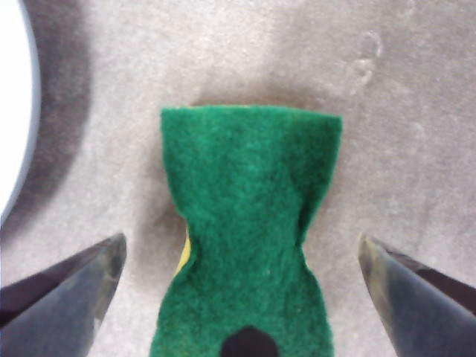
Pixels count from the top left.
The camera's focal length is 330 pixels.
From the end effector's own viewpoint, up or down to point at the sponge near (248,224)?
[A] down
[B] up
[B] up

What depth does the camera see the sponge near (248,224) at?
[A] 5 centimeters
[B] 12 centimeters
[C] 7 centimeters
[B] 12 centimeters

